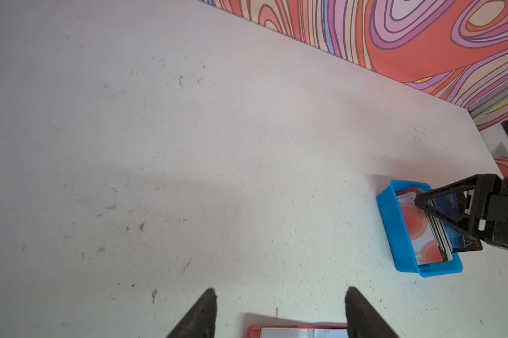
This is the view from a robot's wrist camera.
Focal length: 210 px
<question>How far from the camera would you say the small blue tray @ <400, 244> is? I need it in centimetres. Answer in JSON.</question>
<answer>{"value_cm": 29.6}</answer>
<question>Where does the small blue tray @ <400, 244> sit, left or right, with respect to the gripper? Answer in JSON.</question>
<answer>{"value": "right"}</answer>
